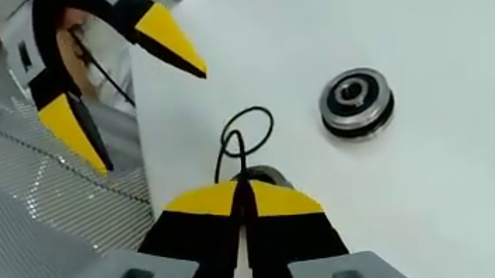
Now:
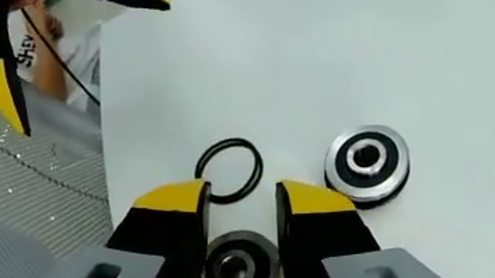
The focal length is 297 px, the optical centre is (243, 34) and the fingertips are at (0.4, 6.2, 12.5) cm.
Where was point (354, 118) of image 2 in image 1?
[346, 71]
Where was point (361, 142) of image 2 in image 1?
[347, 81]
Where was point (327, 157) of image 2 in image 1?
[320, 98]
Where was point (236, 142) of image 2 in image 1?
[253, 108]
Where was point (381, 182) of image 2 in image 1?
[365, 109]
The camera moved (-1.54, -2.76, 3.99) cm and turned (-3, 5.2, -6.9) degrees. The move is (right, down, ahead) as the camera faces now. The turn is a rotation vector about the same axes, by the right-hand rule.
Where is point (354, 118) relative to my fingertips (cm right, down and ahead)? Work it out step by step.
In image 1: (346, 71)
Lens distortion: too large to triangulate
Estimated depth ≈ 16.7 cm
Right of the camera ≈ 6.7 cm
Down from the camera ≈ 5.1 cm
Offset = (right, down, depth) - fingertips = (6.7, 5.1, 16.7) - (0.4, 6.2, 12.5) = (6.3, -1.1, 4.2) cm
Would closing now pinch that exact spot? no
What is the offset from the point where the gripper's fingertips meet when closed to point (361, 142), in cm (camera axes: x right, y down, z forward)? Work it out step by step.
In image 1: (347, 81)
Lens distortion: too large to triangulate
Estimated depth ≈ 13.1 cm
Right of the camera ≈ 5.8 cm
Down from the camera ≈ 5.3 cm
Offset = (right, down, depth) - fingertips = (5.8, 5.3, 13.1) - (0.4, 6.2, 12.5) = (5.4, -0.9, 0.6) cm
Would closing now pinch that exact spot? no
